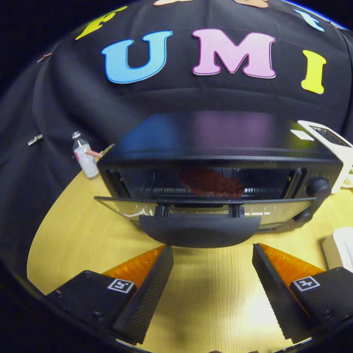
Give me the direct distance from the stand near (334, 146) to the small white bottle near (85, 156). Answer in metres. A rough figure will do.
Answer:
0.74 metres
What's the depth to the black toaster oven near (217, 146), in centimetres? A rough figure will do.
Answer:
It's about 18 centimetres away.
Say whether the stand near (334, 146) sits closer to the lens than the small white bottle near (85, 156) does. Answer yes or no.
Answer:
yes
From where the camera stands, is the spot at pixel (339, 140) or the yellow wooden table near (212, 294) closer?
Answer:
Pretty sure it's the yellow wooden table near (212, 294).
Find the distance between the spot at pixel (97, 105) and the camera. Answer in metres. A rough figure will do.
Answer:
I'd estimate 0.70 metres.
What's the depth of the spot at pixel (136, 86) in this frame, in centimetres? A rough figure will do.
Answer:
It's 63 centimetres away.
